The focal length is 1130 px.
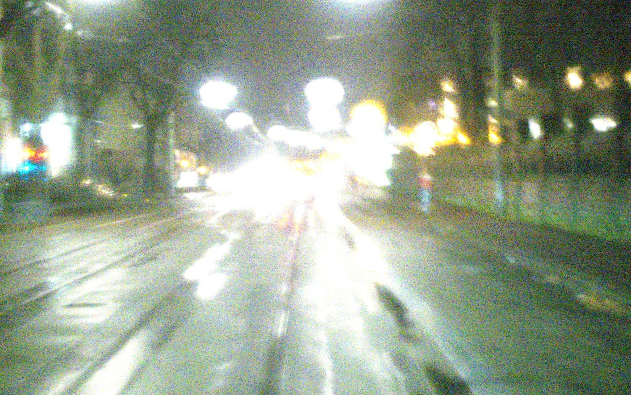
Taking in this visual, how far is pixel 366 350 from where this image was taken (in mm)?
9689

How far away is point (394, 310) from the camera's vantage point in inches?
487

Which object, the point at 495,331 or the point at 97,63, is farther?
the point at 97,63

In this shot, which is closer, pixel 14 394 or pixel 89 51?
pixel 14 394

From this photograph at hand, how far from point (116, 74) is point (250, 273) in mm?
33343

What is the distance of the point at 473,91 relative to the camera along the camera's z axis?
6181cm

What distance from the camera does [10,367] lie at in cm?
875

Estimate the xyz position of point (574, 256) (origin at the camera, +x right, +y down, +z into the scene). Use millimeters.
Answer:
(4383, 1041, 18869)

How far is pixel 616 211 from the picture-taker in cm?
2345

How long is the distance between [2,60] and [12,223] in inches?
191

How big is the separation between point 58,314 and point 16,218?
918 inches

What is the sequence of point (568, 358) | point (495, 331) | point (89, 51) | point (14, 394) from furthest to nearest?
point (89, 51), point (495, 331), point (568, 358), point (14, 394)

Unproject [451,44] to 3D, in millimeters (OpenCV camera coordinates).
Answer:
(7579, -8111, 62001)

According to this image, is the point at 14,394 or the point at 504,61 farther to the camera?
the point at 504,61

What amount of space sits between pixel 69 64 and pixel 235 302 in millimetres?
28905

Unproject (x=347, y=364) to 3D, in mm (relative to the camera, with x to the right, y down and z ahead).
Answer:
(273, 1364, 9070)

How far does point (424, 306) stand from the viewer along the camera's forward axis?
12.8 metres

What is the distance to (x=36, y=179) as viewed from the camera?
40.0 meters

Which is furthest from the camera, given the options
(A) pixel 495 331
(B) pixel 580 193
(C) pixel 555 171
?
(C) pixel 555 171

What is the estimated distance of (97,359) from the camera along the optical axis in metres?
9.22

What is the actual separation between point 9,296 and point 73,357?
4880 mm

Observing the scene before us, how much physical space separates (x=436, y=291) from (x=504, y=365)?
5509mm

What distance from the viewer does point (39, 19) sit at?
40038 mm
